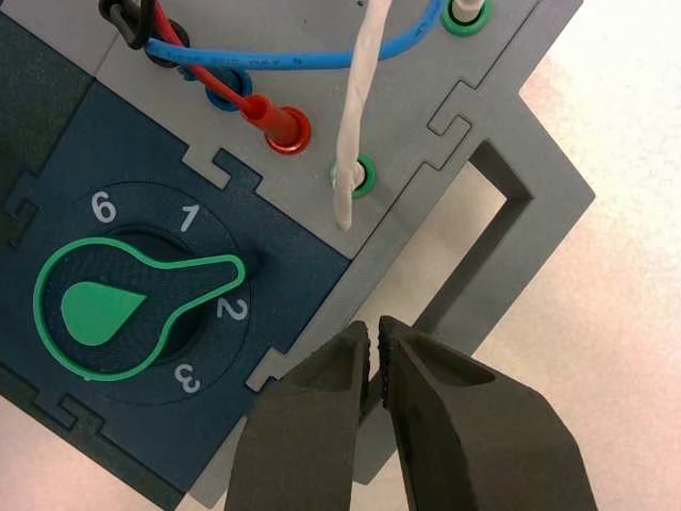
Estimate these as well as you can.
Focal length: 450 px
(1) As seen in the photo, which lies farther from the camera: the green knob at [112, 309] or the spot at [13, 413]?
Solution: spot at [13, 413]
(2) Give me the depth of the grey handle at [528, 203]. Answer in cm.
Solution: 13.3
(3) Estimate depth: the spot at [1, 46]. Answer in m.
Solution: 0.143
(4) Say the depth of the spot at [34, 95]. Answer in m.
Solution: 0.143
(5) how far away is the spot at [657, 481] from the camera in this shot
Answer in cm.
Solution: 22.4
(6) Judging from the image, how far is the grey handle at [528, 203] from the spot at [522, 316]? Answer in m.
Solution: 0.107
